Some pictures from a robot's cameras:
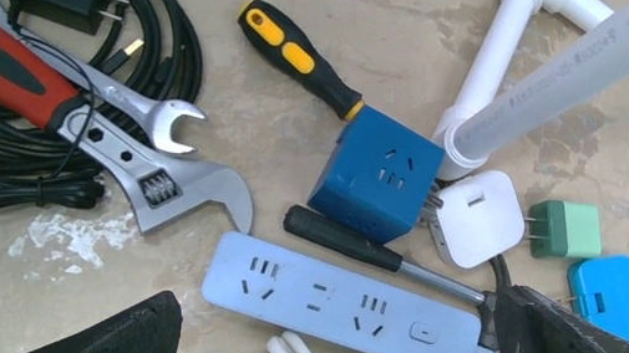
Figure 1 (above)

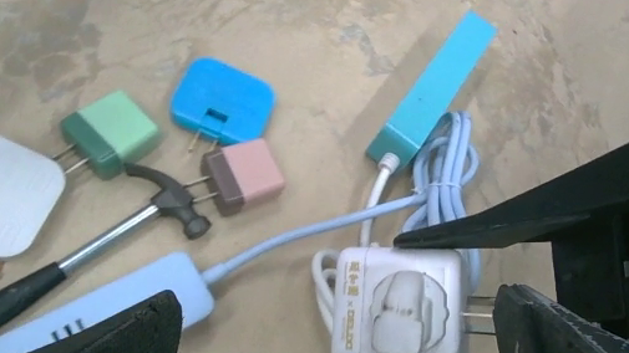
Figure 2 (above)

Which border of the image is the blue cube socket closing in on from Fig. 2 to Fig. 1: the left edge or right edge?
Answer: right edge
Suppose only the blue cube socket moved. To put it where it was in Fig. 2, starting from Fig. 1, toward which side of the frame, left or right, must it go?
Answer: left
